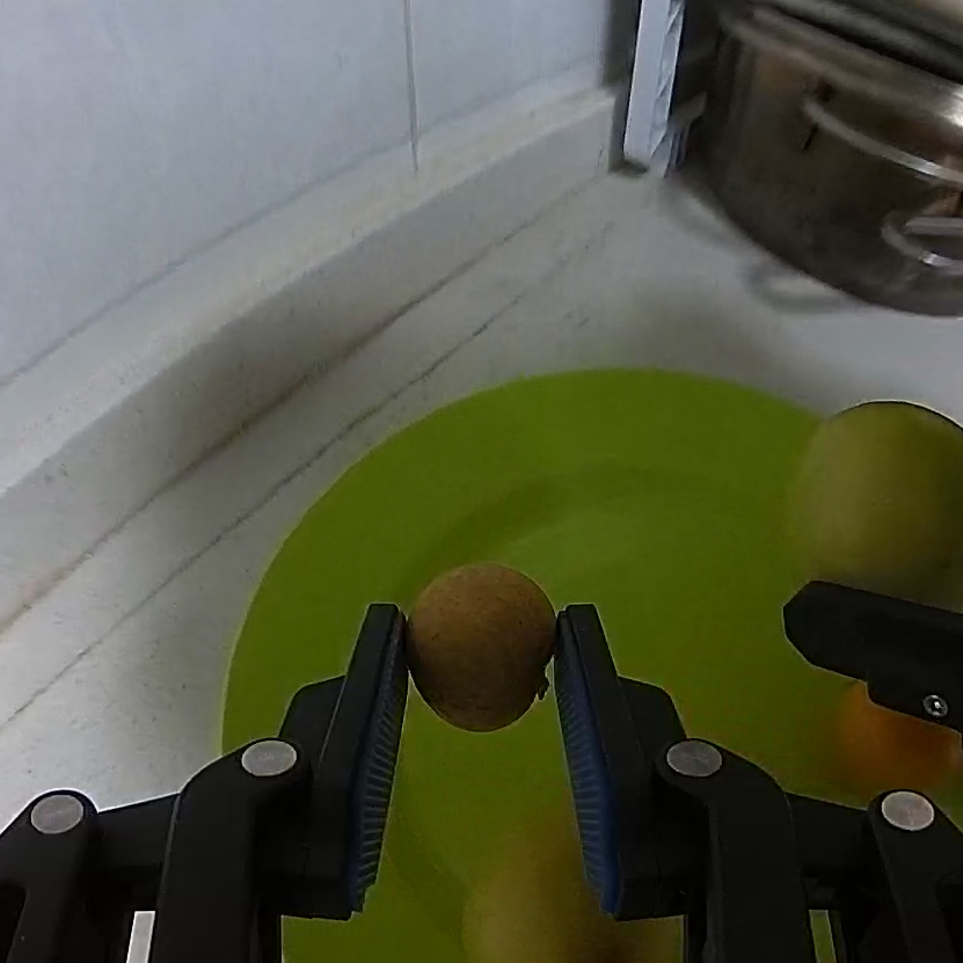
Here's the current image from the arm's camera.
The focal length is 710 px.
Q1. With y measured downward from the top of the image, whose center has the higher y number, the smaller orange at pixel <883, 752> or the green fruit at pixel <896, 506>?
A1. The smaller orange.

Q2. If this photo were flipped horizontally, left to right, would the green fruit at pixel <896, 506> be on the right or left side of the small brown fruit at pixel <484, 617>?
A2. Left.

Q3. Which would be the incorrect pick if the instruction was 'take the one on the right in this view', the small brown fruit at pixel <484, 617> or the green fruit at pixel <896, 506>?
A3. The small brown fruit.

